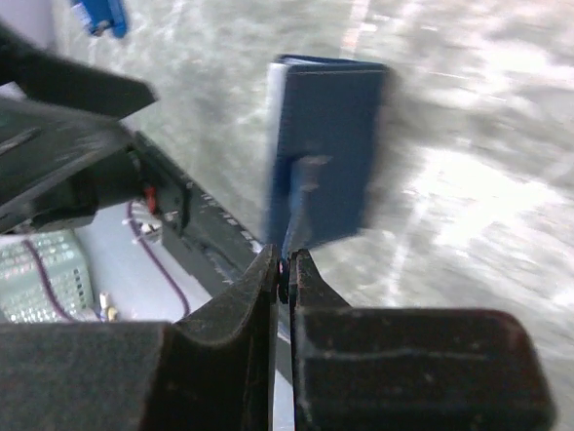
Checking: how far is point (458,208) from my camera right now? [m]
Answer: 0.200
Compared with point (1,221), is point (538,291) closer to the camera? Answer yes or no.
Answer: yes
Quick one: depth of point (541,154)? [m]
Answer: 0.164
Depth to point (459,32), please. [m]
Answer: 0.173
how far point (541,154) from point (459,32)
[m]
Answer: 0.068
